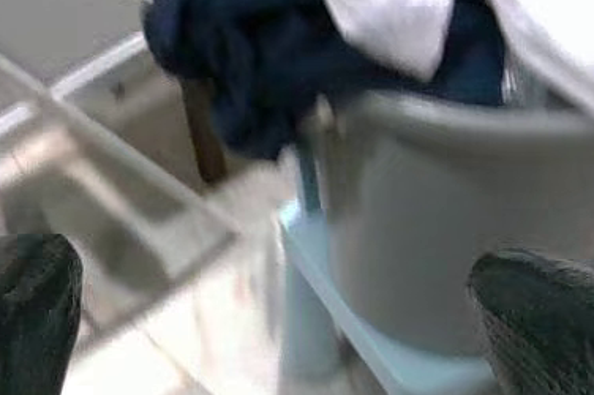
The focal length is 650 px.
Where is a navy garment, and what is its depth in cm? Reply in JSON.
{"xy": [250, 27], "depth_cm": 43.9}
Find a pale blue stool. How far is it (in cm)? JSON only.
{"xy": [422, 383], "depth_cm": 64.5}
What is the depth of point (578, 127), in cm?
37.2
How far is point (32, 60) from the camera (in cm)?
85.6
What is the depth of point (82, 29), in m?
0.903
